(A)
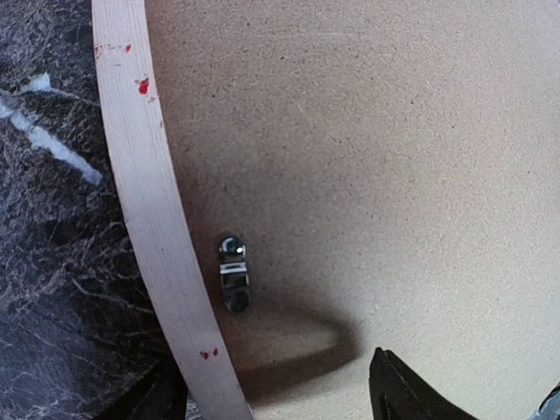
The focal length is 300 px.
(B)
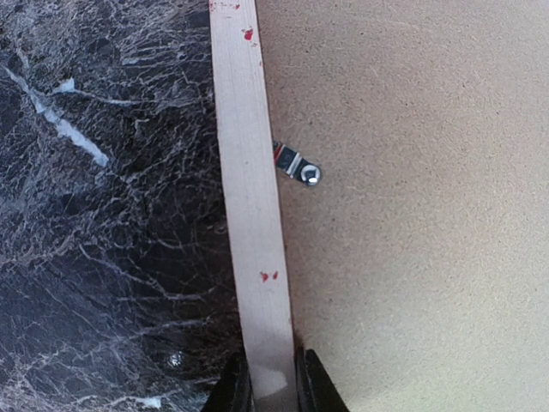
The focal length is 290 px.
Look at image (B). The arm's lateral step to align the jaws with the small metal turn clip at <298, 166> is 0.008 metres right.
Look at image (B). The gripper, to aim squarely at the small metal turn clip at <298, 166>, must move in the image up.
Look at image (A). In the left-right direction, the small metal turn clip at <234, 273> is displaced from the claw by 0.014 metres left.
